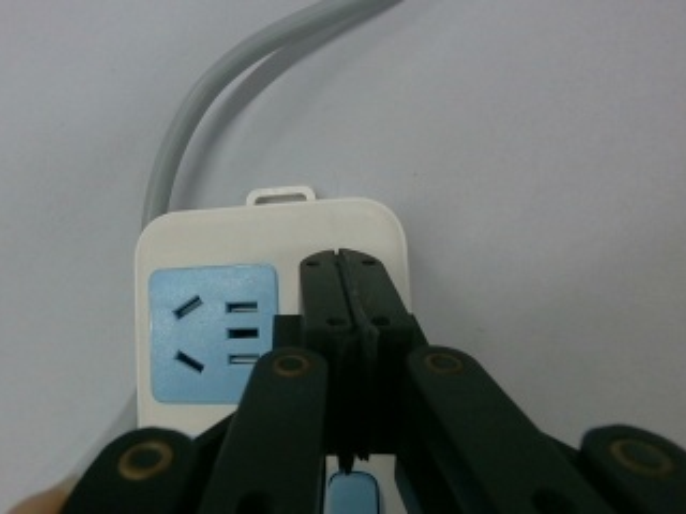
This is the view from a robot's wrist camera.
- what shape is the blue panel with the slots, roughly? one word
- square
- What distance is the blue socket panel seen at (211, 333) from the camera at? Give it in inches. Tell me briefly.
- Approximately 4.5 inches.
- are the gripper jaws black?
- yes, they're black
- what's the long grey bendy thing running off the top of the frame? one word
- cable
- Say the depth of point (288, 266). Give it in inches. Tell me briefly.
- 4.5 inches or so.
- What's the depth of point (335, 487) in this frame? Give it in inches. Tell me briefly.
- Roughly 3.5 inches.
